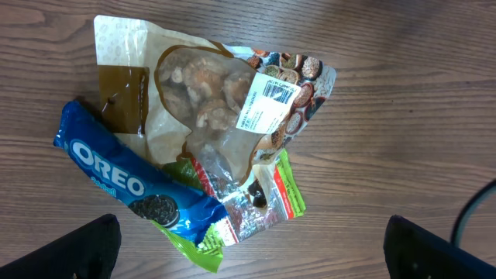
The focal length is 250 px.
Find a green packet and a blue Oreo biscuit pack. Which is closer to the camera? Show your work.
Green packet: pixel (249, 220), depth ≈ 29.1 cm
Blue Oreo biscuit pack: pixel (164, 201), depth ≈ 22.9 cm
Depths: 22.9 < 29.1
Closer to the camera: blue Oreo biscuit pack
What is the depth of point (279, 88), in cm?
20.0
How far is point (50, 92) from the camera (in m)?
0.26
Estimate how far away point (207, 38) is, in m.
0.26
